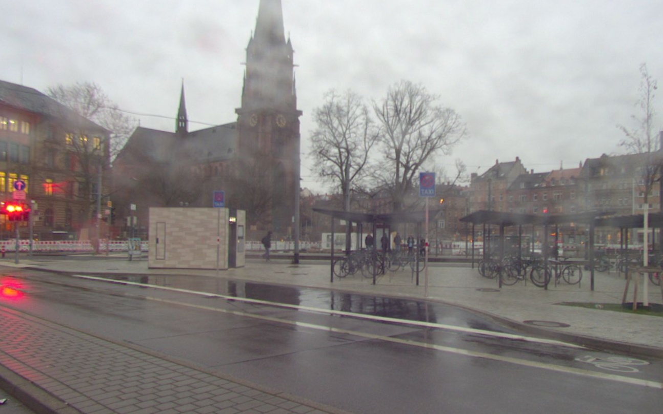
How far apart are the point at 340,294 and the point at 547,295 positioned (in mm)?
6448

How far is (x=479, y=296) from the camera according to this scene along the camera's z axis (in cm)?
1416

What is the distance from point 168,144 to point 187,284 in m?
59.7

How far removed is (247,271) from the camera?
2476 cm

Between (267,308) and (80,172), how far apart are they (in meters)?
70.9

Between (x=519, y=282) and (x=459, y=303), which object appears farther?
(x=519, y=282)

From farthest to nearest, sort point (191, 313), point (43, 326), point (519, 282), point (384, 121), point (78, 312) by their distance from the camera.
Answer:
point (384, 121) > point (191, 313) > point (519, 282) > point (78, 312) > point (43, 326)

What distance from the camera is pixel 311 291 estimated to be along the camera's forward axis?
15.1 meters

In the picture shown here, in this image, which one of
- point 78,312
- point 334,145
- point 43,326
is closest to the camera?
point 43,326

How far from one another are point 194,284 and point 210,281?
0.73 m

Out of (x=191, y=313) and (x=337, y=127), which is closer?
(x=191, y=313)

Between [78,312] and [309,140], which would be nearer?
[78,312]

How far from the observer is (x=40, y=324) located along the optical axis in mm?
8008

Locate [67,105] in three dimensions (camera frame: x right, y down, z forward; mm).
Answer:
(-32903, -12286, 66473)

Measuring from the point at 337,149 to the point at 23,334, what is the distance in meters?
63.9

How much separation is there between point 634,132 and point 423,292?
23.2ft

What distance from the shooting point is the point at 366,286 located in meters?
17.2

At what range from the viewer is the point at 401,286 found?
1730cm

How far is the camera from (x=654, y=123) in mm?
12209

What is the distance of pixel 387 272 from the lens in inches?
918

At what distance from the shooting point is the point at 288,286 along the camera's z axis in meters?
16.3

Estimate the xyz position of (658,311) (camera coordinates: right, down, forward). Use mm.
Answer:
(7586, 2366, 11405)

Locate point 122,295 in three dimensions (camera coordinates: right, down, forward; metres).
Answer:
(-5.47, 2.27, 13.73)
